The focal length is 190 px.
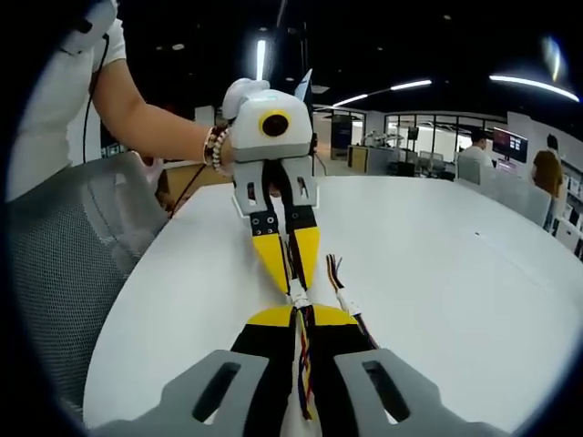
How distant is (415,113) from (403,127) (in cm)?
82.4

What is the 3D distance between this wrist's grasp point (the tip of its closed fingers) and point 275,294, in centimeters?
5.7

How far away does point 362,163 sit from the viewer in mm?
4856

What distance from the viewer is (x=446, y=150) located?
170.54 inches

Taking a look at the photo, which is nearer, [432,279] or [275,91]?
[275,91]

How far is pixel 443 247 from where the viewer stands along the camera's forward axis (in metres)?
0.237

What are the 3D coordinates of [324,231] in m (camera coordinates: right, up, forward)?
(0.040, -0.014, 0.290)

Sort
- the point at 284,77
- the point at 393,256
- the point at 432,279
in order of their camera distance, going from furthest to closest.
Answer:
the point at 284,77 → the point at 393,256 → the point at 432,279

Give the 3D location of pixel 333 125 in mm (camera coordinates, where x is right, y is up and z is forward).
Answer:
(1085, 2976, 5319)

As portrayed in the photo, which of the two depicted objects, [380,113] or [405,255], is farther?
[380,113]

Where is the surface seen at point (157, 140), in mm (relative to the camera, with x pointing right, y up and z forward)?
(-221, 128, 222)

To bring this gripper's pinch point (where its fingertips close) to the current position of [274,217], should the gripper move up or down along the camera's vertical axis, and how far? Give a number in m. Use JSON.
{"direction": "up", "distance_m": 0.059}

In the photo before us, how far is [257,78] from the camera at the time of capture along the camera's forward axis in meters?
3.712

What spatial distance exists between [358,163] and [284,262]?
17.588 ft

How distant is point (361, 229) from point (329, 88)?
6047 mm

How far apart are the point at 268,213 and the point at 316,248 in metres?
0.049

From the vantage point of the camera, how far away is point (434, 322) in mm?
124

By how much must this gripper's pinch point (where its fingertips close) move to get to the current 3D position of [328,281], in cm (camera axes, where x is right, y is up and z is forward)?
(1.9, -0.6, 6.2)

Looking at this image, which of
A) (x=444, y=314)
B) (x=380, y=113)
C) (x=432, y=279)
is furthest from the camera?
(x=380, y=113)

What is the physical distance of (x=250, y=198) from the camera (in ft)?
0.547

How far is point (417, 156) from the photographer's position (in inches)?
184.04

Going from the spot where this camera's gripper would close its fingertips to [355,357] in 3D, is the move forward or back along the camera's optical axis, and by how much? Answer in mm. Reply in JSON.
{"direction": "back", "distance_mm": 73}

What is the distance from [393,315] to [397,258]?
9.8 centimetres

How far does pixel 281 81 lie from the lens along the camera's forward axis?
4.220m

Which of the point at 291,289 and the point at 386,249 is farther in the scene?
the point at 386,249

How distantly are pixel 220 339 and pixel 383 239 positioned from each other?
244mm

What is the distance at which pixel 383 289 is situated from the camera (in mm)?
172
